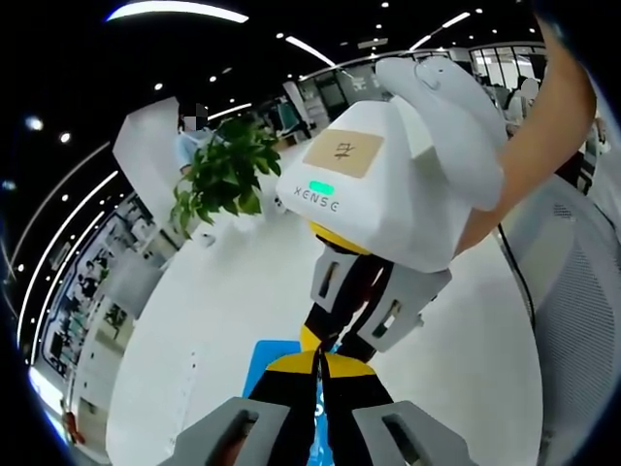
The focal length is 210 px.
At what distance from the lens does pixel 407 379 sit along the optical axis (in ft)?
0.64

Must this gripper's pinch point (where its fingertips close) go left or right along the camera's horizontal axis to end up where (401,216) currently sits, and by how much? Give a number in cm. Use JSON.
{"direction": "right", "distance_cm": 1.7}

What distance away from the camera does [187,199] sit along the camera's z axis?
0.46 metres

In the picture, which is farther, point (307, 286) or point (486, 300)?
point (307, 286)

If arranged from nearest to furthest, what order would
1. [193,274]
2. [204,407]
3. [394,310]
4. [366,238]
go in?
[366,238] → [394,310] → [204,407] → [193,274]

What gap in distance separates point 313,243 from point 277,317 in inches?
7.25

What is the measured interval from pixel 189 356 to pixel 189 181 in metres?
0.48

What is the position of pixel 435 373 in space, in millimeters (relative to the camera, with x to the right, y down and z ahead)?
(134, 145, 186)

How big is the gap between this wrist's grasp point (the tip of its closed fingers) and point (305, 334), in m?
0.04

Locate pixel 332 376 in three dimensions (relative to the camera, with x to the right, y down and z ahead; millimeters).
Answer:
(4, 54, 77)

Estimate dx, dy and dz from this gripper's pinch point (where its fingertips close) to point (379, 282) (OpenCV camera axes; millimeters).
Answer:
(31, -39, 3)

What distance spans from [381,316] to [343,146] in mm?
95

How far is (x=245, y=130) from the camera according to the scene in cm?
47.0

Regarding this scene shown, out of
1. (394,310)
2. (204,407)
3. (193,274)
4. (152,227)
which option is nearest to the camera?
(394,310)

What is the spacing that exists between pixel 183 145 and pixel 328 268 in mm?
1518

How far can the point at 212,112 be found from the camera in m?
3.59

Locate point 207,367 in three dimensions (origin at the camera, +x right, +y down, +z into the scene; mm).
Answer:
(-228, 230, 313)

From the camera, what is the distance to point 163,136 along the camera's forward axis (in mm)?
1913

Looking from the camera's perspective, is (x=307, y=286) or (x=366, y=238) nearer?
(x=366, y=238)

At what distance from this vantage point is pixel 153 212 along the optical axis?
2.31 meters

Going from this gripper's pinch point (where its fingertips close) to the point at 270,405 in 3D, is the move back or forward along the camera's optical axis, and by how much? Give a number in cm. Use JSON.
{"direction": "back", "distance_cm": 6.5}

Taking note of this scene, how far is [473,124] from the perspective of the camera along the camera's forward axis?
0.03m

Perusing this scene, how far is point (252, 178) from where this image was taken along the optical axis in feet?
1.66

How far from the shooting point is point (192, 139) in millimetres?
1045

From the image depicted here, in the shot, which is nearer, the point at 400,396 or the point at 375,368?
the point at 400,396

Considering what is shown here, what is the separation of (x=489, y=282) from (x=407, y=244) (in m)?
0.28

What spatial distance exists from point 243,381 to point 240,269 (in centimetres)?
29.6
